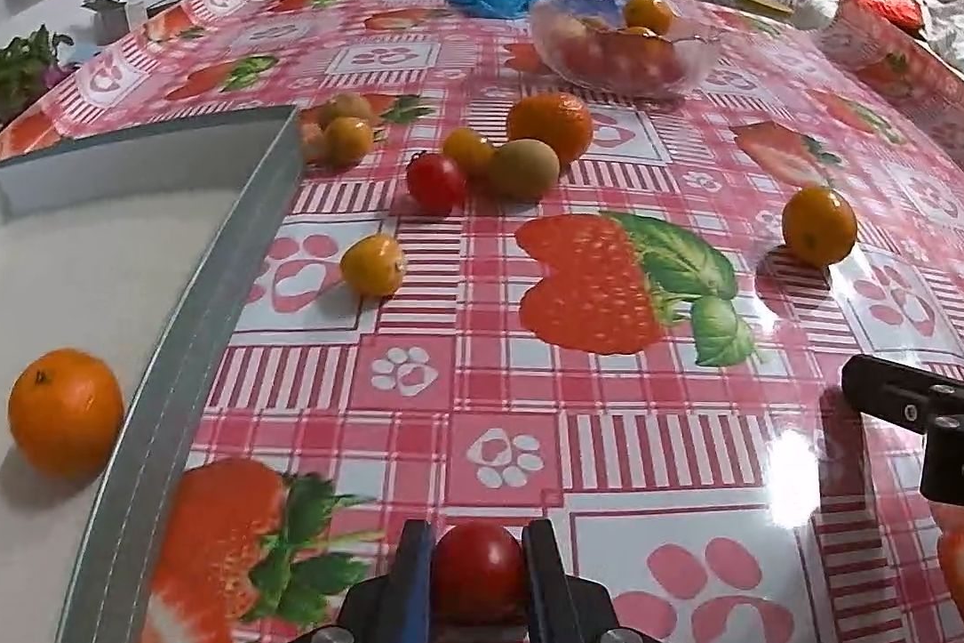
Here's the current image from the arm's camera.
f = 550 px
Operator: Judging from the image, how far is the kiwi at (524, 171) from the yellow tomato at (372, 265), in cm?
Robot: Approximately 7.9 centimetres.
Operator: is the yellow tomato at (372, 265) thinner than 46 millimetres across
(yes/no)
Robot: Yes.
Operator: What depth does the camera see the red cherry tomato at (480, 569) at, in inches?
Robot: Looks like 4.3 inches.
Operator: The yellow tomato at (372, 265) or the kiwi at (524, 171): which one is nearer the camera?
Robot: The yellow tomato.
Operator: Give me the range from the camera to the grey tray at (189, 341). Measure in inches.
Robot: That's 5.6 inches.
